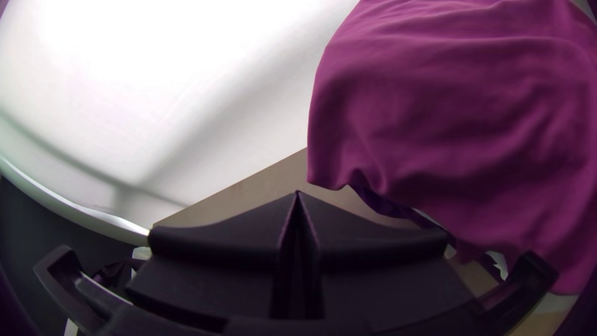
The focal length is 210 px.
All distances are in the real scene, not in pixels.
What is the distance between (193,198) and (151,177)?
191 millimetres

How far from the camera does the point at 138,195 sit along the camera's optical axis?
0.638m

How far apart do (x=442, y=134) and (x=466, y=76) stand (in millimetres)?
31

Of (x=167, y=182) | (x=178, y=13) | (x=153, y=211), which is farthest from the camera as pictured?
(x=153, y=211)

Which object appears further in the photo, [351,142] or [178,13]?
[178,13]

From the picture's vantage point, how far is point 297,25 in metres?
0.304

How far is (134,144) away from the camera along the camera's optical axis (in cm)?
44.0

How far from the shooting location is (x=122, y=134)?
1.322 feet

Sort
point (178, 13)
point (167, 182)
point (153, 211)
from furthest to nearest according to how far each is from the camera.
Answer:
point (153, 211) > point (167, 182) > point (178, 13)

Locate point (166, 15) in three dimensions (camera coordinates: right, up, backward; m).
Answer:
(-0.202, 0.193, -0.236)

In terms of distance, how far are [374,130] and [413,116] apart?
0.088 ft

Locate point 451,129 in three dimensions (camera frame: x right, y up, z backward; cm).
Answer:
(7.2, 0.6, -8.2)

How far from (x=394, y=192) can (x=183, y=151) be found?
528mm

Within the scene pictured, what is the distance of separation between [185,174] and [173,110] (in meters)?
0.265

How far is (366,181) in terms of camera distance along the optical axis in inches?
4.96

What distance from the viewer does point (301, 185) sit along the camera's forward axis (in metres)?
0.363

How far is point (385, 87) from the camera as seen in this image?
0.351 ft

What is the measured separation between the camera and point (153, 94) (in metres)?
0.346

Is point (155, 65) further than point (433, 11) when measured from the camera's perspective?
Yes

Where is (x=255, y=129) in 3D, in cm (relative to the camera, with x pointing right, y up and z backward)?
(-9.8, 3.1, -48.0)

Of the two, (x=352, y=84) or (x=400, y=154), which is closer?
(x=400, y=154)

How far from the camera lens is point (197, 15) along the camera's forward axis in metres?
0.254

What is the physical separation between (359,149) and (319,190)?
0.728ft
